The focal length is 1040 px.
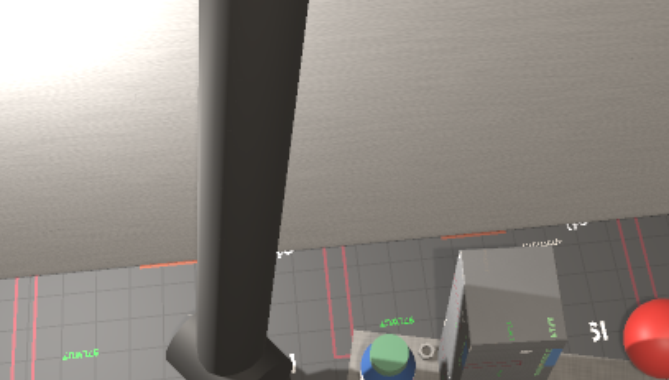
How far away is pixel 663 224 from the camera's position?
95.0cm

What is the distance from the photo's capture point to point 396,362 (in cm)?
79.5

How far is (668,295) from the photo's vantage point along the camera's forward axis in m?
0.916

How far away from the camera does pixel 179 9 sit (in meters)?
0.803

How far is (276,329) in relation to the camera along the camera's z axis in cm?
90.8

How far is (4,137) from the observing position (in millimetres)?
937

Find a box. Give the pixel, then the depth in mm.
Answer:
(500,336), 674 mm

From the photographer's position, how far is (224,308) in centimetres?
67.0
